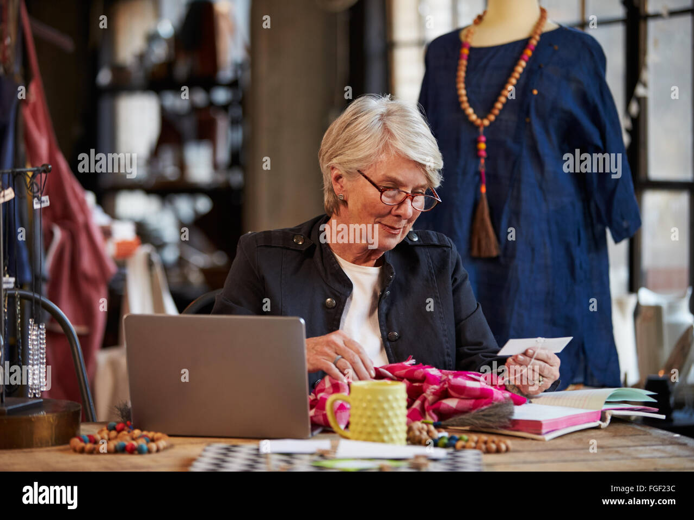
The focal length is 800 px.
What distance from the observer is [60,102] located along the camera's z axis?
5645 millimetres

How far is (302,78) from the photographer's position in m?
4.66

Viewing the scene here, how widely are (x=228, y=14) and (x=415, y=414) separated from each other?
4.61 meters

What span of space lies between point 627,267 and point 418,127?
1.95 meters

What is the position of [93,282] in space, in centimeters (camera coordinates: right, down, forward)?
(-108, 10, 341)

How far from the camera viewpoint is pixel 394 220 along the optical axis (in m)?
1.87

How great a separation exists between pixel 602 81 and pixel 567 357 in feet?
2.71

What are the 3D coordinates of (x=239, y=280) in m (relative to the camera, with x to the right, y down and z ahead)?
(-0.25, 0.05, 1.89)

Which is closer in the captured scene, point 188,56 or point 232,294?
point 232,294

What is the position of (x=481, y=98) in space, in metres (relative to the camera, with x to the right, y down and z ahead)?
(0.41, -0.49, 2.41)

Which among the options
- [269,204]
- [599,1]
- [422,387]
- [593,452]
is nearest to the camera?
[593,452]

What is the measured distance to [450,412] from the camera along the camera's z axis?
147cm

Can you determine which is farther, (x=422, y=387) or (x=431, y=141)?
(x=431, y=141)

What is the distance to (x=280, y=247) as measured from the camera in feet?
6.36

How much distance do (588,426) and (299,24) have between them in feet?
12.0

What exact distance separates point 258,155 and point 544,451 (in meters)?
3.69

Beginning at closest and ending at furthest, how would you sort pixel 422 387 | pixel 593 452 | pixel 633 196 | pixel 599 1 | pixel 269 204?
1. pixel 593 452
2. pixel 422 387
3. pixel 633 196
4. pixel 599 1
5. pixel 269 204

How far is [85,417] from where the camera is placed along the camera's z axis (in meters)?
1.92

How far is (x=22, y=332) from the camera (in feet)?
8.83

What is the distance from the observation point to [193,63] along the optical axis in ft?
18.1

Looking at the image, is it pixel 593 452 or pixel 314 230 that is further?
pixel 314 230

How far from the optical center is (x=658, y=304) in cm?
301
